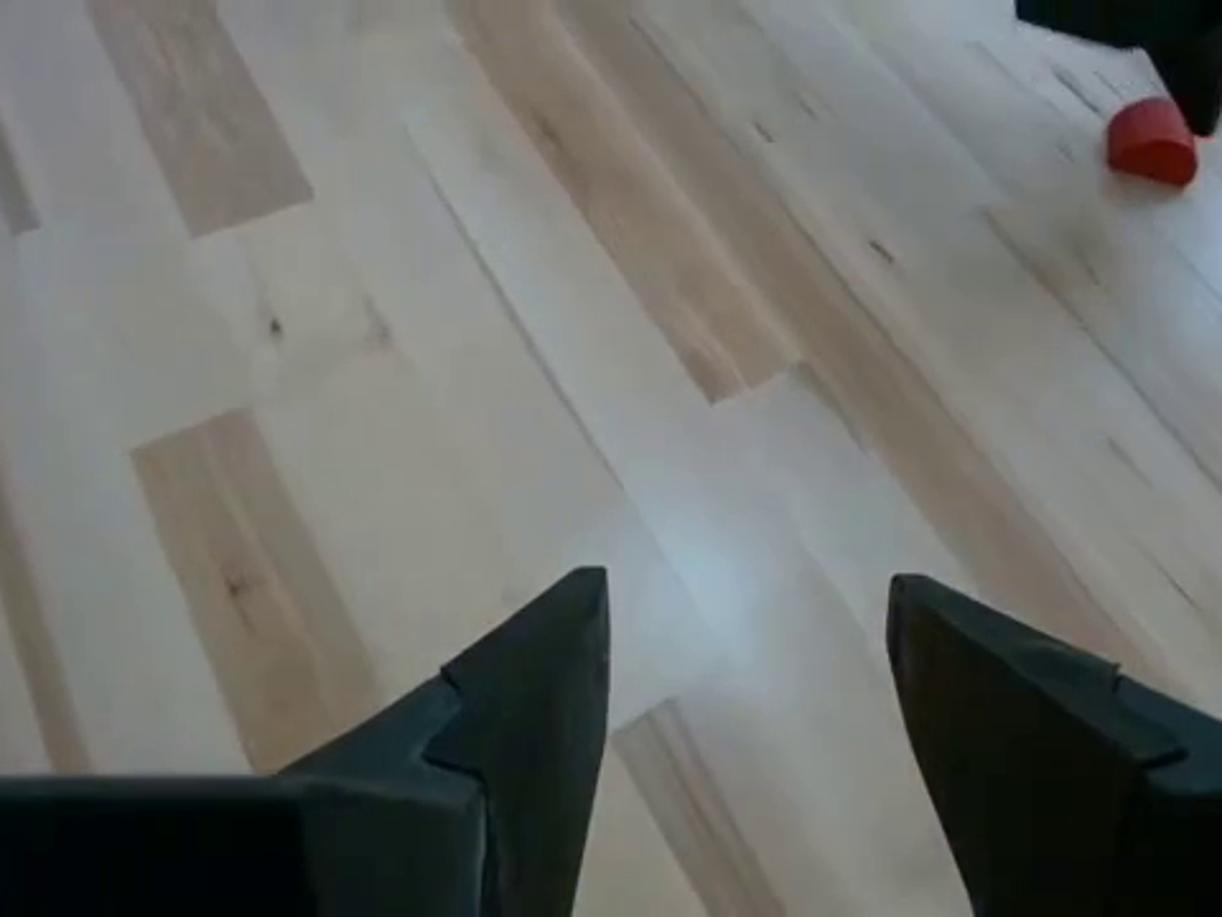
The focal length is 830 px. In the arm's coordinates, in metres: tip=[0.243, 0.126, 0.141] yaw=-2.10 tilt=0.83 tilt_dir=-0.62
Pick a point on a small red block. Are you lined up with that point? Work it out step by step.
Small red block: at (1149, 136)
Spot straight below the gripper: (659, 753)
Gap right in the picture ~ 0.214 m
Gap up in the picture ~ 0.263 m
Picture right, in the arm's axes = (cos(yaw), sin(yaw)) = (cos(-2.10), sin(-2.10)) = (-0.505, -0.863)
Picture up, in the arm's axes = (-sin(yaw), cos(yaw)) = (0.863, -0.505)
Move = gap right * picture right + gap up * picture up = 0.214 * (-0.505, -0.863) + 0.263 * (0.863, -0.505) = (0.119, -0.317) m
New position = tip + move = (0.243, 0.126) + (0.119, -0.317) = (0.362, -0.191) m
Length of the move = sqrt(0.119**2 + (-0.317)**2) = 0.339 m
Lined up (within 0.02 m)? 0.339 >= 0.02, so no
